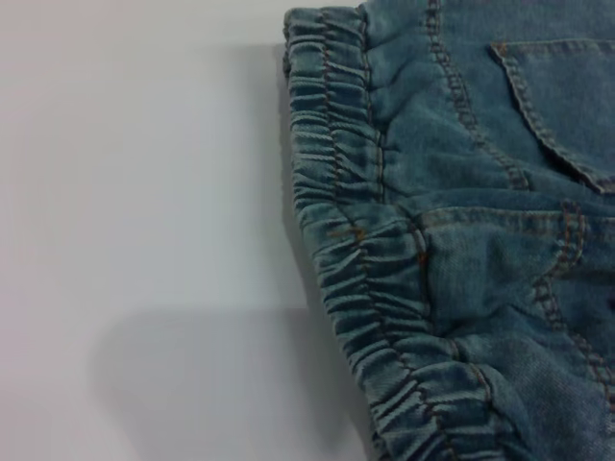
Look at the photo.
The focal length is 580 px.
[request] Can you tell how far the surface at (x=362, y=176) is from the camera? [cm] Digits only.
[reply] 25.9
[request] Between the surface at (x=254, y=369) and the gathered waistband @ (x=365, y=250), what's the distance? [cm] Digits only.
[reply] 6.3
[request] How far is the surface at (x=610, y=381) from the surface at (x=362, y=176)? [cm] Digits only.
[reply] 12.8
